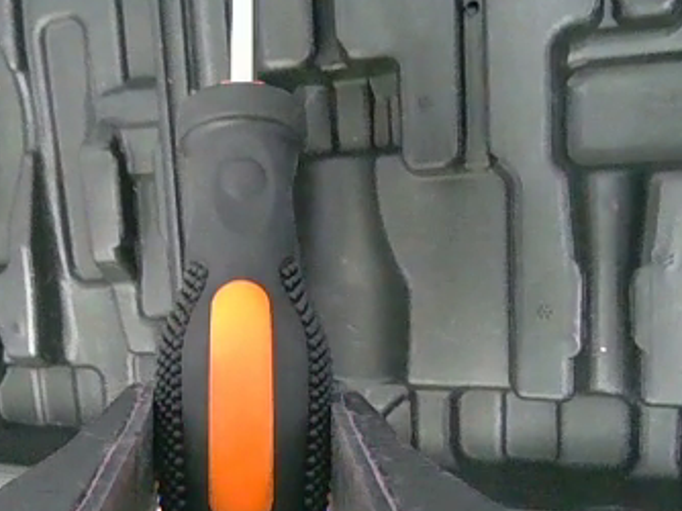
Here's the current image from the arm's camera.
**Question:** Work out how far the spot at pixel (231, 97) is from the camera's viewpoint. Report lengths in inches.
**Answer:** 5.7 inches.

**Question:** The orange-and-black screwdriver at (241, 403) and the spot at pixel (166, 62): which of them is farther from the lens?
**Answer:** The spot at pixel (166, 62).

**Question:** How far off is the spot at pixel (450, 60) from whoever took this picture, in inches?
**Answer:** 7.5 inches.

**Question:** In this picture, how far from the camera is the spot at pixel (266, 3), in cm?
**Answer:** 20.1 centimeters.

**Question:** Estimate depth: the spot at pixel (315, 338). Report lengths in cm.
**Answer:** 13.4 centimeters.

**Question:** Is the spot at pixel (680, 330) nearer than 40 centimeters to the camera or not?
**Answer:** Yep.

